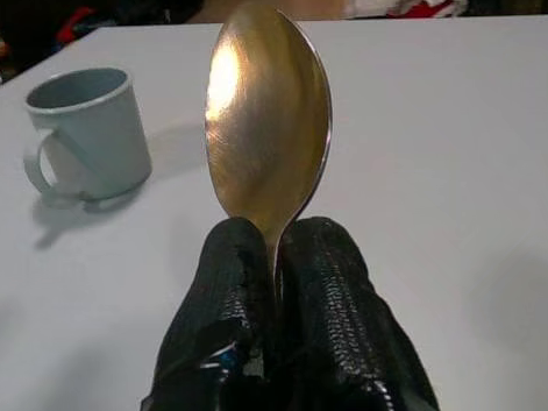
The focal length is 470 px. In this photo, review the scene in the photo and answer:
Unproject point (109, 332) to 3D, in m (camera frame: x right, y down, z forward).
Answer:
(-0.090, 0.069, 0.252)

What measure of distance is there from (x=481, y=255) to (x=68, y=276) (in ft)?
0.808

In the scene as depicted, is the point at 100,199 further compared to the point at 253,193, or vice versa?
the point at 100,199

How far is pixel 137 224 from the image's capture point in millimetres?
324

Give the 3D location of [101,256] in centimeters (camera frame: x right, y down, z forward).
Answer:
(-11.3, 3.3, 30.2)

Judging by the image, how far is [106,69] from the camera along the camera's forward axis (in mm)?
360

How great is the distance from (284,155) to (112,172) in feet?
0.848

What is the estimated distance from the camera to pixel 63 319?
0.262 m

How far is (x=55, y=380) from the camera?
231 mm

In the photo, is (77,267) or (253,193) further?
(77,267)

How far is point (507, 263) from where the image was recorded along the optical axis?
268 millimetres

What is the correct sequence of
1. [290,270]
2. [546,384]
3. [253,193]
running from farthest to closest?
[546,384] > [253,193] > [290,270]

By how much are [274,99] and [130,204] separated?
25.0 centimetres

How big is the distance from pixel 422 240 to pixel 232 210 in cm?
19.3

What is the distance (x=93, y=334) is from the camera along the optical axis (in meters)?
0.252

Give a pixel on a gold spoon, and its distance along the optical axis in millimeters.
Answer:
(269, 122), 118 millimeters

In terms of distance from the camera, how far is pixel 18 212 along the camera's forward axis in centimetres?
34.7

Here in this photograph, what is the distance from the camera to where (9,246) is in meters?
0.317
